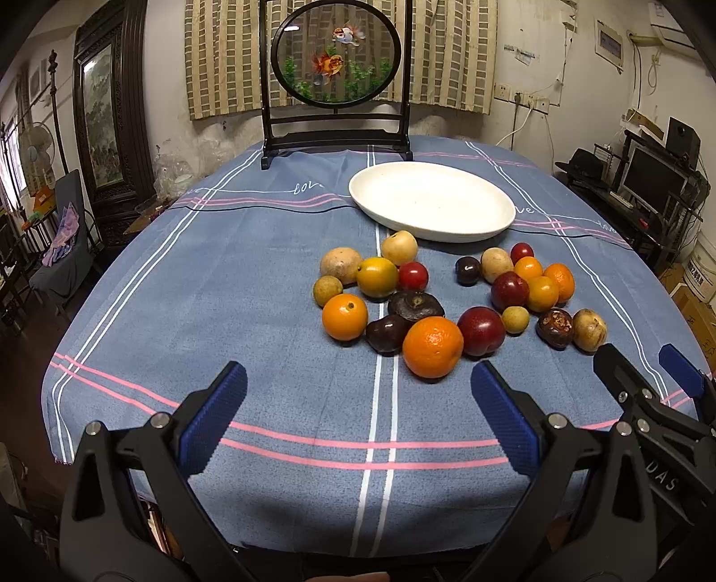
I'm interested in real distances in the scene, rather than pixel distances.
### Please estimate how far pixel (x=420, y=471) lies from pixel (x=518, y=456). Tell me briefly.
About 3.7 inches.

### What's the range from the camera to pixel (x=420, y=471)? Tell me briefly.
Close to 5.2 inches.

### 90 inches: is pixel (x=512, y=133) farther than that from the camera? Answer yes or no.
no

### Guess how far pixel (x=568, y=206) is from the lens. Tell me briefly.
Close to 17.6 inches.

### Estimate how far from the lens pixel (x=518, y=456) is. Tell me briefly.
About 2.4 inches.

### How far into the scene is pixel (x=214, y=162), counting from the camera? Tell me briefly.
48.8 inches, roughly.

